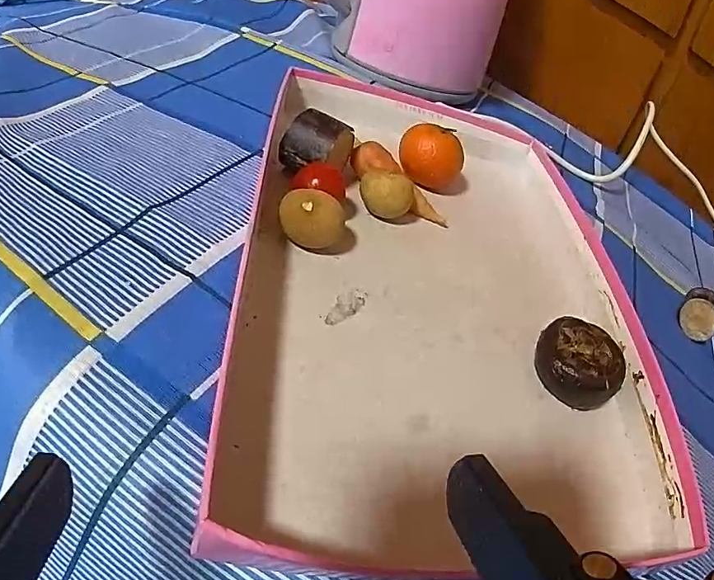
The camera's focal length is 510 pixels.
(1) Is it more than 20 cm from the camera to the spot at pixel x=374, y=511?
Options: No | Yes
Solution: No
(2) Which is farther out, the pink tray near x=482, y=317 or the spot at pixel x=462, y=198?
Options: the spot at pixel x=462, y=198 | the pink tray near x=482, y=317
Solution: the spot at pixel x=462, y=198
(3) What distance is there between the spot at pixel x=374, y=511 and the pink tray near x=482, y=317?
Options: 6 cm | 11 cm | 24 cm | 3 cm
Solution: 11 cm
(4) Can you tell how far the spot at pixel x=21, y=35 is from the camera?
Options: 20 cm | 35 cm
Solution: 35 cm
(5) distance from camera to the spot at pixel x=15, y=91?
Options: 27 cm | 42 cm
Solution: 27 cm
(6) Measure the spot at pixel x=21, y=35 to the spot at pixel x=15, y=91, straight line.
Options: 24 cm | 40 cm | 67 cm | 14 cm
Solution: 14 cm
